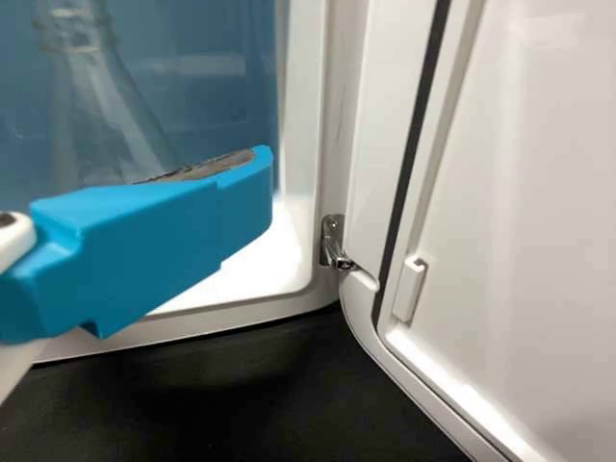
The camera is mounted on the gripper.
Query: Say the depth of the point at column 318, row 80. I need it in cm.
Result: Its depth is about 17.1 centimeters.
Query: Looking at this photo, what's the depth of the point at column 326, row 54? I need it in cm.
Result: I'd estimate 16.3 centimeters.
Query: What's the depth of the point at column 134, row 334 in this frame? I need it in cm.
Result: Roughly 21.5 centimeters.
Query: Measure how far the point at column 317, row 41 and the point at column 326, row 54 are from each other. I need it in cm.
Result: Roughly 0.8 centimeters.
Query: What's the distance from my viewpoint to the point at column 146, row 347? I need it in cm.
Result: The camera is 21.9 centimeters from the point at column 146, row 347.
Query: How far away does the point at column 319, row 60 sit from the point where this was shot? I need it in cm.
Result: Depth: 16.7 centimeters.
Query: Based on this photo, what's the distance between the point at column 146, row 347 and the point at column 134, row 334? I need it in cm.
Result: I'd say 1.0 centimeters.
